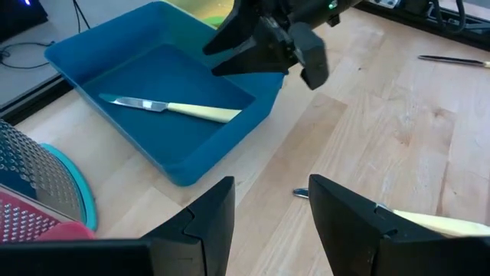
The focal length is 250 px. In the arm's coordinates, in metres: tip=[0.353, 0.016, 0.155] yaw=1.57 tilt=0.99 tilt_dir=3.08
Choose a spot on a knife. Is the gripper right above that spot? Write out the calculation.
Knife: at (172, 109)
Going straight down, the gripper lands at: (243, 260)
Error right in the image ≈ -0.099 m
Error up in the image ≈ 0.186 m
Image right, in the arm's axes = (cos(yaw), sin(yaw)) = (cos(1.57), sin(1.57)) = (0.001, 1.000)
Image up, in the arm's axes = (-sin(yaw), cos(yaw)) = (-1.000, 0.001)
Move = error right × image right + error up × image up = -0.099 × (0.001, 1.000) + 0.186 × (-1.000, 0.001) = (-0.186, -0.099) m
Goal = tip + move = (0.353, 0.016) + (-0.186, -0.099) = (0.167, -0.083) m
Distance to move = √((-0.186)² + (-0.099)²) = 0.211 m
Lined up (within 0.02 m)? 0.211 ≥ 0.02, so no
